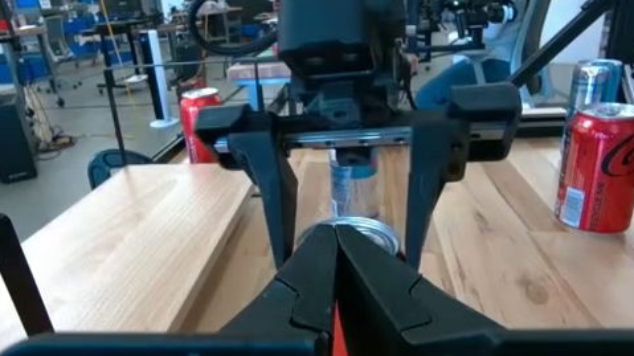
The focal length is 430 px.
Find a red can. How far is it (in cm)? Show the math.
Location: (604, 154)
Edges: (593, 230), (612, 103)
Span in the image = sqrt((612 - 593)^2 + (230 - 103)^2) = 128 px
Actual span ≈ 12.3 cm
Depth = focal length * actual span / span in the image = 430 * 12.3 / 128 = 41.3 cm
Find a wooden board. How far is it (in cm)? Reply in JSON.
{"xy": [122, 257], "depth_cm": 37.2}
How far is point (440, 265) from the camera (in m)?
0.402
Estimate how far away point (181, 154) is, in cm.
76.1
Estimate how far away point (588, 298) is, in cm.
34.3
